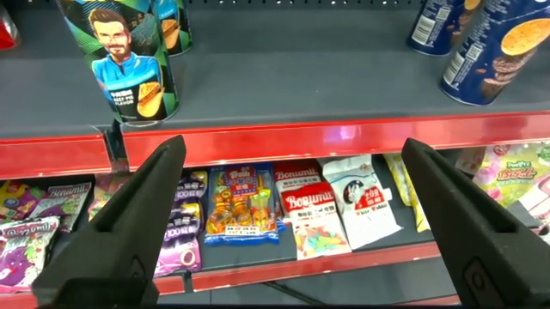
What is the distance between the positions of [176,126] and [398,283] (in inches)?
39.05

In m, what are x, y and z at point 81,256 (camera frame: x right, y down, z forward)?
(-0.048, 0.024, 0.071)

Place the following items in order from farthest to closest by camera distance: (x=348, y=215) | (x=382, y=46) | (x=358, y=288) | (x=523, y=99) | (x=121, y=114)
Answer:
(x=358, y=288)
(x=348, y=215)
(x=382, y=46)
(x=523, y=99)
(x=121, y=114)

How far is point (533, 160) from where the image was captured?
64.0 centimetres

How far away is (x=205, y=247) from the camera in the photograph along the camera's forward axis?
611mm

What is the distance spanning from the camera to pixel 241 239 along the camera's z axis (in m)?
0.61

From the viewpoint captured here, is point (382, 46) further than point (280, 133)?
Yes

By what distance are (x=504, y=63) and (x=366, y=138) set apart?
160 mm

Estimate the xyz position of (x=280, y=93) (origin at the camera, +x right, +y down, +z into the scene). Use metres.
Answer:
(0.008, -0.077, 0.328)

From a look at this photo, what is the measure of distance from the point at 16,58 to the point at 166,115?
0.23 metres

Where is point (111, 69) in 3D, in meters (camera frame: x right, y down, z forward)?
(-0.135, -0.076, 0.236)

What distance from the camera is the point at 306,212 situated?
65.2cm

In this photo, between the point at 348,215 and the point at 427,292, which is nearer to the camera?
the point at 348,215

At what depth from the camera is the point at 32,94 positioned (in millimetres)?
306

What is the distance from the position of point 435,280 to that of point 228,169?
33.28 inches

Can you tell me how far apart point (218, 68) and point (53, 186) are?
0.60m

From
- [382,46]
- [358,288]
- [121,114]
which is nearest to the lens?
[121,114]

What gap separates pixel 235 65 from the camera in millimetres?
366

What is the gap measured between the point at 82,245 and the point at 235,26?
434 millimetres

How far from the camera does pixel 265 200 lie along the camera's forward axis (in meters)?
0.67

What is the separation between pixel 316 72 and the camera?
366mm

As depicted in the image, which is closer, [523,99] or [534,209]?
[523,99]

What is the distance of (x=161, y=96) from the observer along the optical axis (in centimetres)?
26.9
